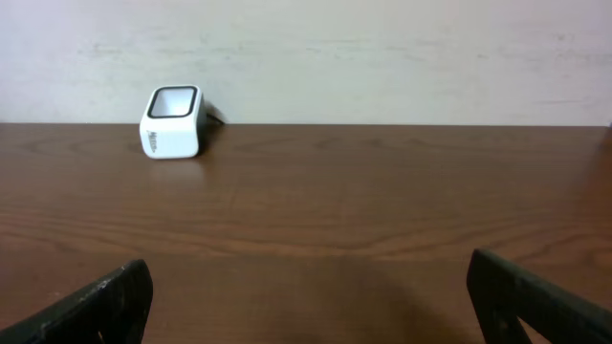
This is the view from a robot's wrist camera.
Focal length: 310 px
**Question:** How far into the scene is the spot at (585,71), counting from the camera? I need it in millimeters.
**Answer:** 526 millimetres

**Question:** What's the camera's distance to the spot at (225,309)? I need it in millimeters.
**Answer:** 268 millimetres

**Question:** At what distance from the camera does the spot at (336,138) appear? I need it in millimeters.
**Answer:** 550 millimetres

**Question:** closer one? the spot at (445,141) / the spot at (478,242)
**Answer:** The spot at (478,242)

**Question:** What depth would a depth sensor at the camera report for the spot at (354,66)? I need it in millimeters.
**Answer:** 543 millimetres

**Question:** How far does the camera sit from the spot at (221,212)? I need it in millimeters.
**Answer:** 380 millimetres

